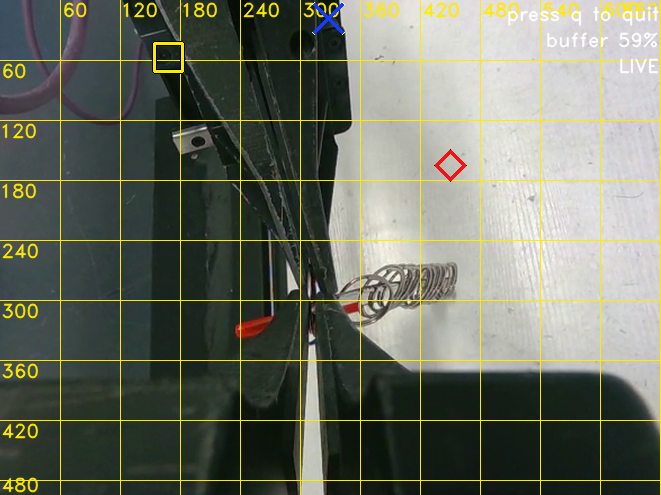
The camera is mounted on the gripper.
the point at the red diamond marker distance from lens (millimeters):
395
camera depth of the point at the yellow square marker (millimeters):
156
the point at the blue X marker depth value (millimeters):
162
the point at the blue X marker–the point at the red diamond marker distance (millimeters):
256
